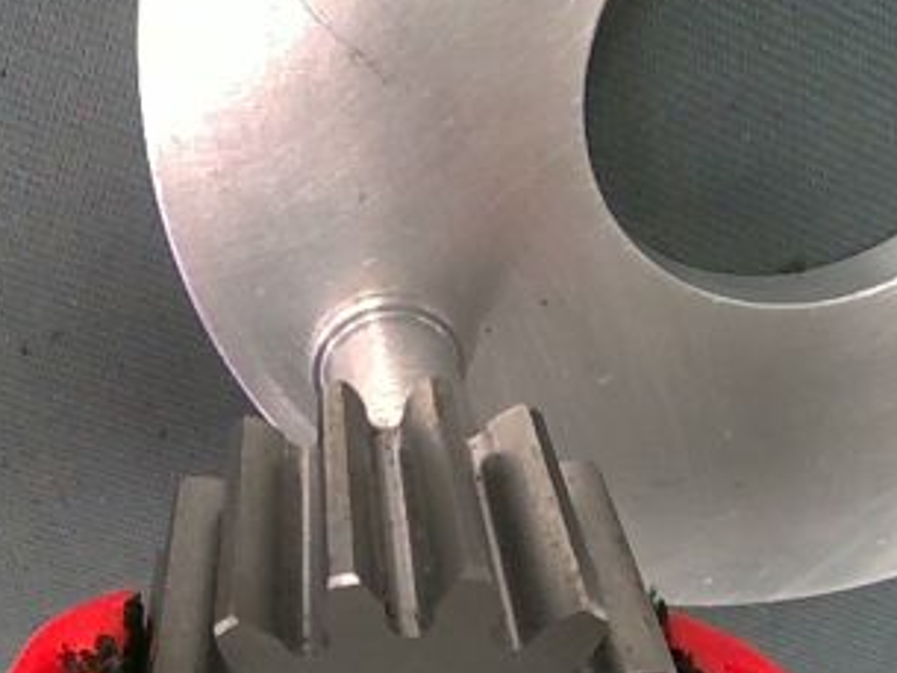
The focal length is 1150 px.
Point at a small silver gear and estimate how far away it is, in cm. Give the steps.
Pixel: (413, 671)
Edges: (150, 649), (673, 669)
Apparent size = √((673 − 150)² + (669 − 649)²) = 523 px
Actual size ≈ 3.7 cm
Depth = focal length × actual size ÷ apparent size = 1150 × 3.7 ÷ 523 = 8.1 cm
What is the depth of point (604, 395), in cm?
13.4
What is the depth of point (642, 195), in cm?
12.7
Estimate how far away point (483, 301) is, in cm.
12.7
